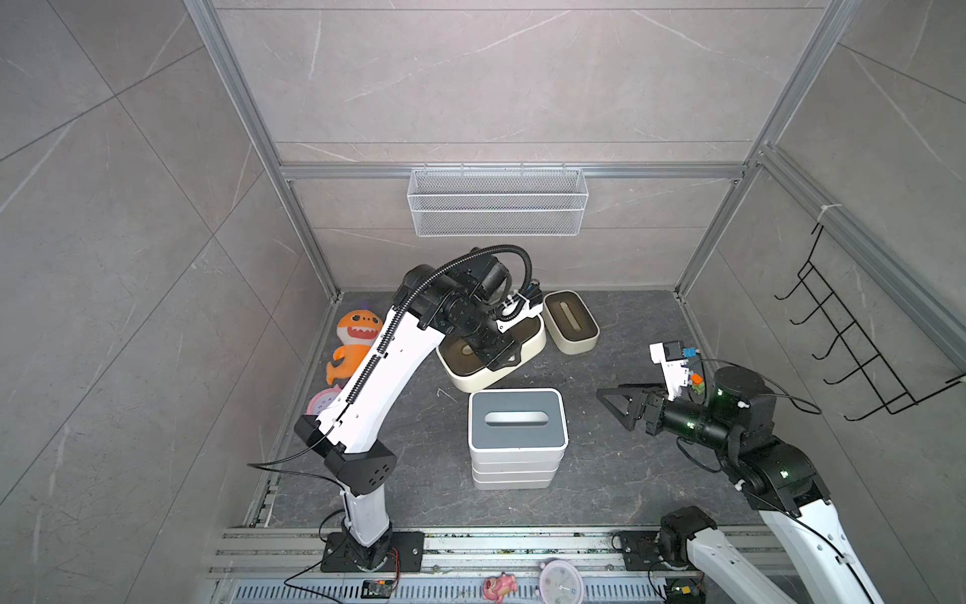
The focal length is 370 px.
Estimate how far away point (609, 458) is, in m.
0.881
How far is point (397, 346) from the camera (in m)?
0.441
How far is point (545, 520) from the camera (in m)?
0.791
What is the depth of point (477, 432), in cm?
66.9
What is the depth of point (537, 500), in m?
0.817
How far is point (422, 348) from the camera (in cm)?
45.1
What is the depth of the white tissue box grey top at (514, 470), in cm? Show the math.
Edge pixels: (471, 471), (558, 469)
True span ≈ 17.5 cm
Span in the image = √((558 − 471)² + (471 − 469)²) = 87 px
Distance = focal length × true span / span in the image = 370 × 17.5 / 87 = 74.4 cm
